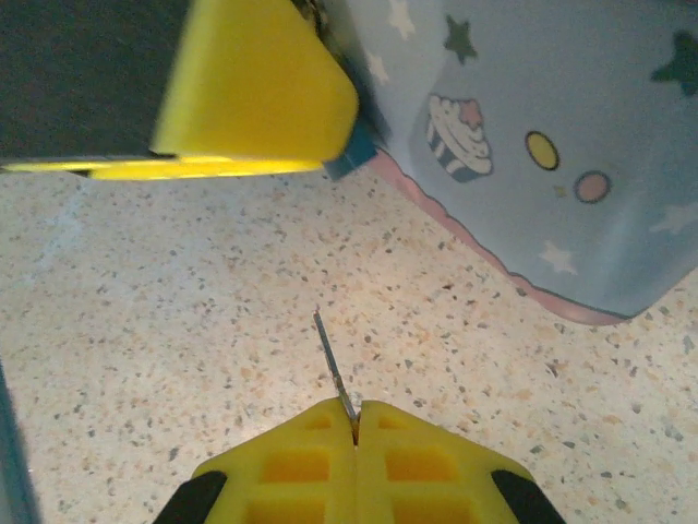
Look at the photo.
Prompt: Which one is more in the foreground, pixel (13,229) or pixel (416,156)?
A. pixel (416,156)
B. pixel (13,229)
Response: A

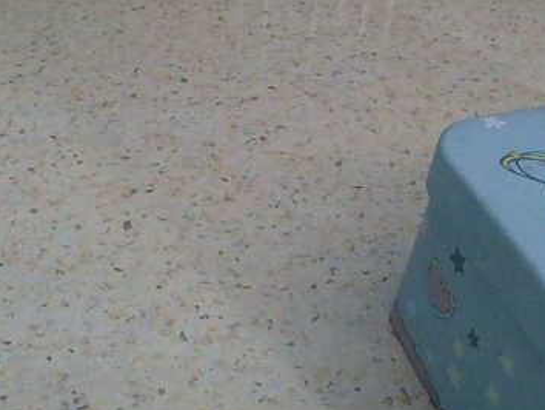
Prompt: Which one is more in the foreground, pixel (316,396) or pixel (536,406)?
A. pixel (536,406)
B. pixel (316,396)
Response: A

